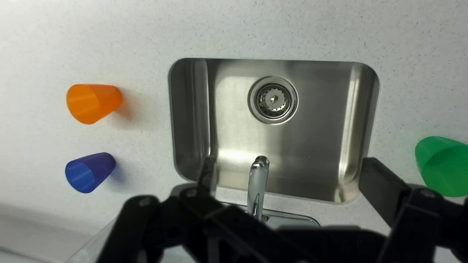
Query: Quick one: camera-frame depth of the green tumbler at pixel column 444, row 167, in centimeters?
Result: 40.0
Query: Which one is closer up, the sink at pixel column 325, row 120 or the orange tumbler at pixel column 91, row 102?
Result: orange tumbler
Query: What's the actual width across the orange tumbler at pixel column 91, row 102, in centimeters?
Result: 7.3
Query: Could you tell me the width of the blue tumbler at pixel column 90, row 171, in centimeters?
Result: 6.9
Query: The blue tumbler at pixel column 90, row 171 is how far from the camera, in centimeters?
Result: 55.6
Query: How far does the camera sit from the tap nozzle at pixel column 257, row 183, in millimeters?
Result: 383
